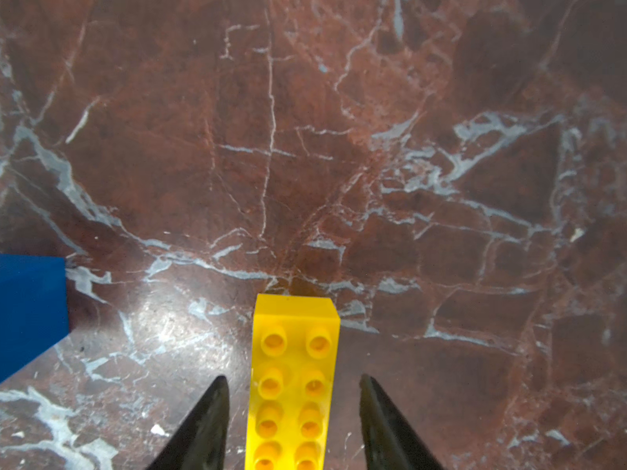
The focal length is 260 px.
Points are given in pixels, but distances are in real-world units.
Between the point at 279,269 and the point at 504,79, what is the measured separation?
0.114 m

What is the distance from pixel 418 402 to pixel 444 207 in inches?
3.44

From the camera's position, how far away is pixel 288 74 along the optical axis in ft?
0.324

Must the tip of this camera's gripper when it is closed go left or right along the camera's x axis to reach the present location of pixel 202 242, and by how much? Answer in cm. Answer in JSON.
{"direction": "left", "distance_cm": 3.9}

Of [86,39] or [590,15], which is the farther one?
[590,15]

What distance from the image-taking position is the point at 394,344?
124mm

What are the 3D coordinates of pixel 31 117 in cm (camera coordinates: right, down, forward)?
(-10.4, -4.0, 8.9)

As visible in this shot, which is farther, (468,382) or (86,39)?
(468,382)

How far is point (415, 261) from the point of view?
118mm

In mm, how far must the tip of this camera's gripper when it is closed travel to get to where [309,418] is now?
14

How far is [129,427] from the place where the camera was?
0.373ft

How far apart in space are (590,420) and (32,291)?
257 millimetres

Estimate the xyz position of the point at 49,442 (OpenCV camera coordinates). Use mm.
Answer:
(-120, 88, 110)

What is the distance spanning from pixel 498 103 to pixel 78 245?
175 mm

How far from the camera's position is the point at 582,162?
4.74 inches

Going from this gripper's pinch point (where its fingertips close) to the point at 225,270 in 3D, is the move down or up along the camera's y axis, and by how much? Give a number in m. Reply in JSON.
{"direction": "up", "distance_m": 0.037}

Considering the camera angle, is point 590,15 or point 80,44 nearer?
point 80,44

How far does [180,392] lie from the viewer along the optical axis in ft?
0.375

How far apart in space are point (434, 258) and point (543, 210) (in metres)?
0.050

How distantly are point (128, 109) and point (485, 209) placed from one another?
0.147 meters

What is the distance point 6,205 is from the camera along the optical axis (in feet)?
0.302

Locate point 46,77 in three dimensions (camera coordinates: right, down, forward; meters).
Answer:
(-0.096, -0.053, 0.088)

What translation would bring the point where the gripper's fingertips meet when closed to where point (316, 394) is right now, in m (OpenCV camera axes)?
(0.008, 0.004, 0.004)

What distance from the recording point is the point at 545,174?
119 millimetres

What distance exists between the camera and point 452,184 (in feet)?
0.376
